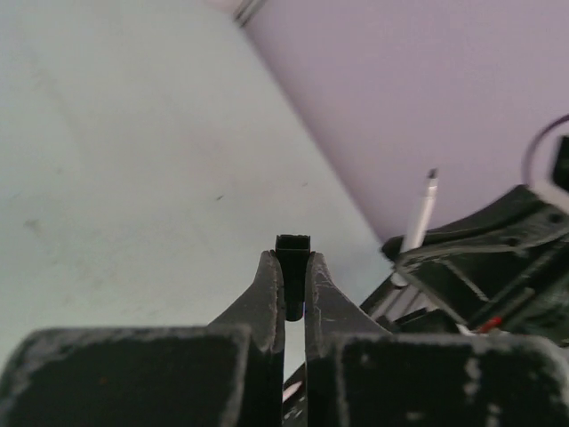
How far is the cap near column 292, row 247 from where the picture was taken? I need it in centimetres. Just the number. 14.1
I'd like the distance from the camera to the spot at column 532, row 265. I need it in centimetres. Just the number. 24.0
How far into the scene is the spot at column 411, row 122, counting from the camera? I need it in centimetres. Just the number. 77.6
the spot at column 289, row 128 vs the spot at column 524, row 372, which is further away spot at column 289, row 128
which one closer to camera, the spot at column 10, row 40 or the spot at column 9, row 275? spot at column 9, row 275
